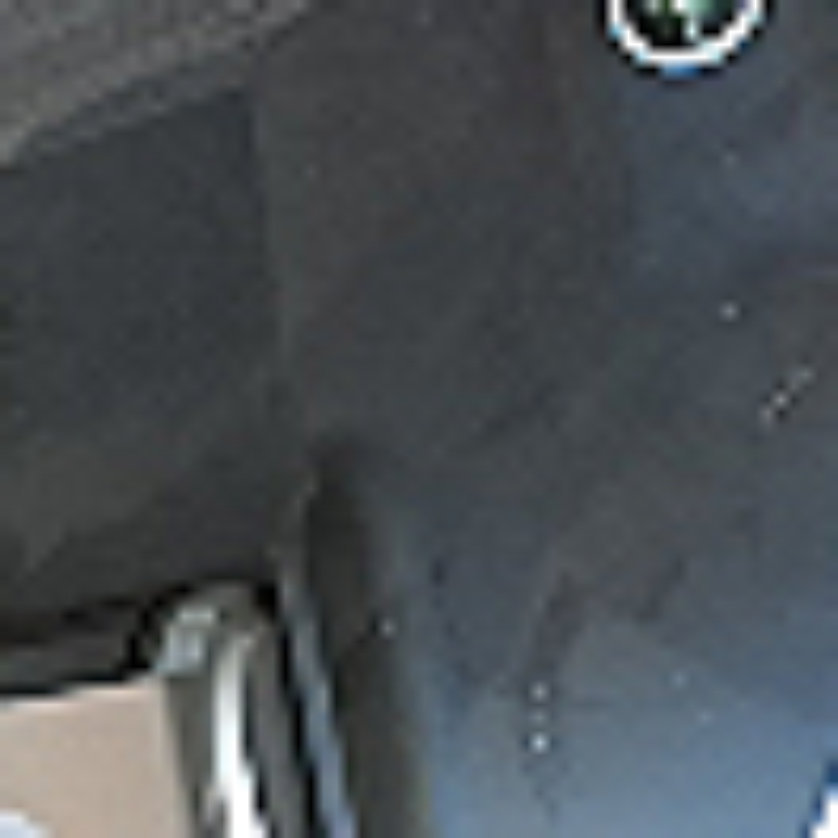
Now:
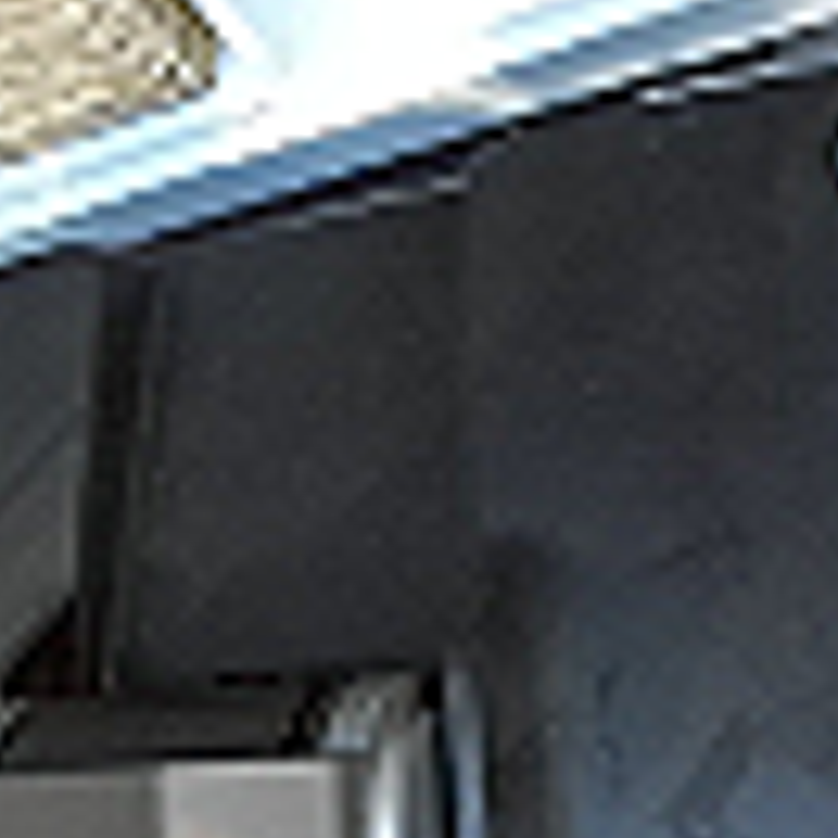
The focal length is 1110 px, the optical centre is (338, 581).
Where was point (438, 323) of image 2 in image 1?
[240, 225]
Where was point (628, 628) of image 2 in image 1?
[453, 509]
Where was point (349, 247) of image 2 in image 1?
[140, 155]
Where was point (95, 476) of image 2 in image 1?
out of view
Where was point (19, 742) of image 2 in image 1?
out of view
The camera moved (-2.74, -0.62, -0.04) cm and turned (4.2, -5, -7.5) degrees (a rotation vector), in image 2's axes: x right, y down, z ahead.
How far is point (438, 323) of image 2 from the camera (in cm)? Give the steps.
Same point in image 1: (240, 225)
Lens distortion: small
Without the rotation = (240, 225) rotated by (-4.2, 5, 7.5) degrees = (379, 310)
Disparity in x = 379 − 438 = -59 px
Pixels from centre = 379 − 338 = 41 px
Depth = (focal length × move right − pixels from centre × move ahead) / disparity = (1110 × (-2.74) − 41 × (-0.04)) / (-59) = (-3041.4 − (-1.64)) / (-59) = -3039.76 / (-59) = 51.5 cm
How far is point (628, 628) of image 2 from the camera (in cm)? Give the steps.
Same point in image 1: (453, 509)
Lens distortion: small
Without the rotation = (453, 509) rotated by (-4.2, 5, 7.5) degrees = (555, 612)
Disparity in x = 555 − 628 = -73 px
Pixels from centre = 555 − 338 = 217 px
Depth = (focal length × move right − pixels from centre × move ahead) / disparity = (1110 × (-2.74) − 217 × (-0.04)) / (-73) = (-3041.4 − (-8.68)) / (-73) = -3032.72 / (-73) = 41.5 cm
